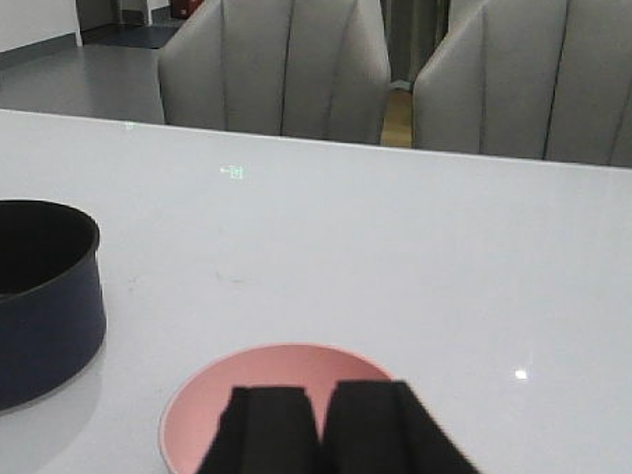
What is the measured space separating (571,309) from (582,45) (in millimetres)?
814

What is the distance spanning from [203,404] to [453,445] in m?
0.323

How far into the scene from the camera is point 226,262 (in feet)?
2.099

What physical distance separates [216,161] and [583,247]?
45.1 centimetres

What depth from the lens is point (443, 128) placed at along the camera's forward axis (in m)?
1.248

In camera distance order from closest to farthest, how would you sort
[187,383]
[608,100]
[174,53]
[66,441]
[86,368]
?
1. [187,383]
2. [66,441]
3. [86,368]
4. [608,100]
5. [174,53]

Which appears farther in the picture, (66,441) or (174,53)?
(174,53)

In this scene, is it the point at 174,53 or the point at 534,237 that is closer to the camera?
the point at 534,237

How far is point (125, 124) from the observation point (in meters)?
1.021

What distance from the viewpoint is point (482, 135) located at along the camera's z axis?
4.236 ft

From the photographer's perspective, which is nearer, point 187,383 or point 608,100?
point 187,383

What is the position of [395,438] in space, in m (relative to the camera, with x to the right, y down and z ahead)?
(0.011, 0.027, 0.094)

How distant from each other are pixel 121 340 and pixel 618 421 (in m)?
0.355

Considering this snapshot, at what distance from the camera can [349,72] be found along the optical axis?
1.322 meters

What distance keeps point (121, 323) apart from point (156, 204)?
0.242m

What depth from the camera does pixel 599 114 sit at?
122.6 cm

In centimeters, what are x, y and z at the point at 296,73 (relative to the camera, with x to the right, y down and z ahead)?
(-4.1, -33.6, 142.9)

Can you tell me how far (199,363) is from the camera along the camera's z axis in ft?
1.641

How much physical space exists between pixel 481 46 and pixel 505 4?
3.46 inches

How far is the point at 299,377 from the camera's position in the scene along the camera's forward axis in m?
0.423

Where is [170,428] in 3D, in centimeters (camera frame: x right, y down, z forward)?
(-7.7, 10.1, 36.2)

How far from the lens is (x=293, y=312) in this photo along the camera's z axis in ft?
1.850

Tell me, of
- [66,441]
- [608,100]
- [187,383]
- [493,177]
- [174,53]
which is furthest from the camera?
[174,53]
